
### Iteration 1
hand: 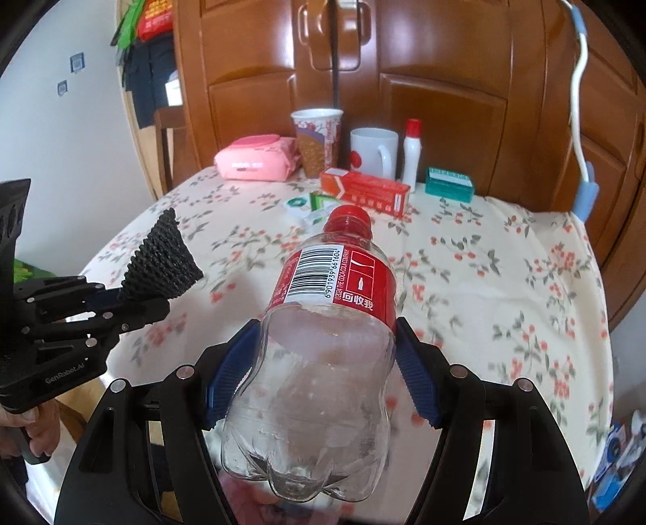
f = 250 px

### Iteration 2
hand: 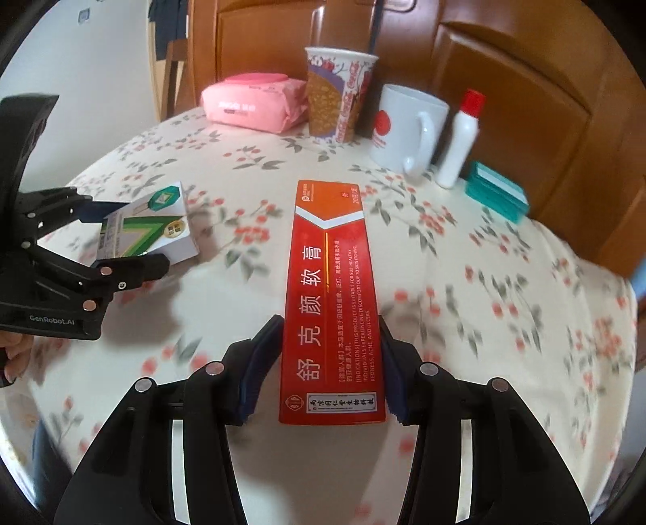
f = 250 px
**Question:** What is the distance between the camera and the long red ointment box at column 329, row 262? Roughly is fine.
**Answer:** 113 millimetres

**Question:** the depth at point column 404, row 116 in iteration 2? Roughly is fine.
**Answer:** 219 millimetres

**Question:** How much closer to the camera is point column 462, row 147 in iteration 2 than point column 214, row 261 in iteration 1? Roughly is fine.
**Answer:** 75 millimetres

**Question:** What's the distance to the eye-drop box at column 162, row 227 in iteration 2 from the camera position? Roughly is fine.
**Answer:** 139 millimetres

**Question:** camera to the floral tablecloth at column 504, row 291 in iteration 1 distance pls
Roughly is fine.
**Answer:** 231 millimetres

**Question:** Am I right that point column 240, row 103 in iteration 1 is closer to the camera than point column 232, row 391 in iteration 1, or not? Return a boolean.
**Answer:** false

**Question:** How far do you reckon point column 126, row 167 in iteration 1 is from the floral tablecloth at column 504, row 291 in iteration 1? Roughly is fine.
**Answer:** 2207 millimetres

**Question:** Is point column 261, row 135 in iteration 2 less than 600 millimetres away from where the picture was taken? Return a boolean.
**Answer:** true

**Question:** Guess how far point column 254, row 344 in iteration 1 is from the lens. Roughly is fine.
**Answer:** 101 millimetres

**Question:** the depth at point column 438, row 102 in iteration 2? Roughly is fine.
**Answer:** 231 millimetres

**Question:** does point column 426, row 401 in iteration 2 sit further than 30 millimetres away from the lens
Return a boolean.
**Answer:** true

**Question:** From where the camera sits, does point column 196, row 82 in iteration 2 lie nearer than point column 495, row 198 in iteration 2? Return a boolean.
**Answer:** false

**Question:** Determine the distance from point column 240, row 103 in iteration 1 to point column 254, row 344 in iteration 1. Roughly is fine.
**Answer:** 533 millimetres

